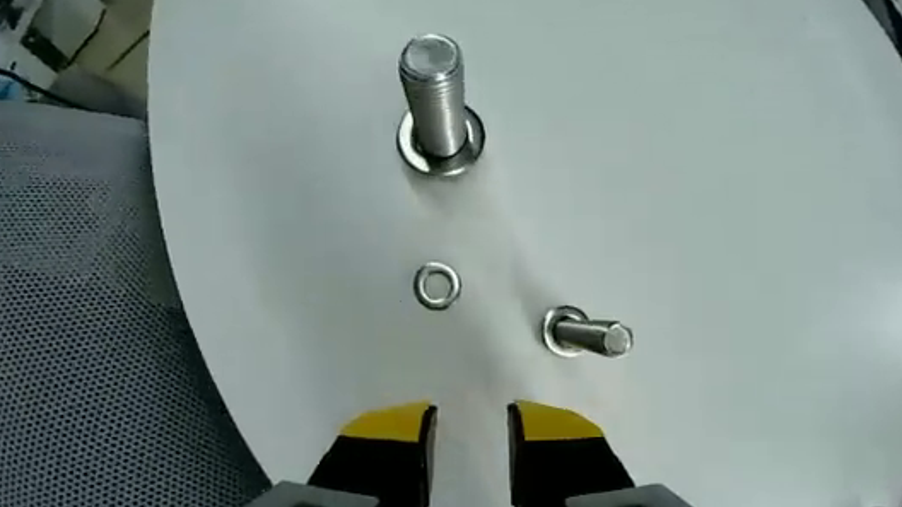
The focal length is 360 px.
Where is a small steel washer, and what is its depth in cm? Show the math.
Position in the image: (434, 270)
Edge pixels: (437, 262), (437, 309)
Apparent size = 309 - 262 = 47 px
Real size ≈ 2.0 cm
Depth = focal length × real size / apparent size = 360 × 2.0 / 47 = 15.3 cm
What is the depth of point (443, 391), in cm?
14.1
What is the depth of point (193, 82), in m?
0.18
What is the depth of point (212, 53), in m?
0.18
